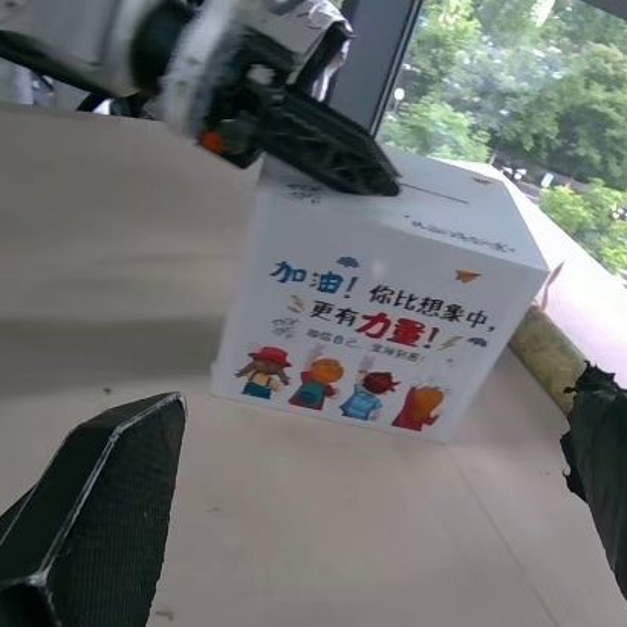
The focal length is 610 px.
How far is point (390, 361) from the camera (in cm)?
36.8
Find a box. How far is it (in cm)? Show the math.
Location: (380, 306)
Endpoints: (245, 257), (515, 325)
Span in pixels = sqrt((515 - 245)^2 + (325 - 257)^2) = 278 px
Real span ≈ 15.7 cm
Distance = focal length * real span / span in pixels = 610 * 15.7 / 278 = 34.4 cm
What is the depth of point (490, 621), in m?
0.33
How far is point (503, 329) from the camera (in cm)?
34.6
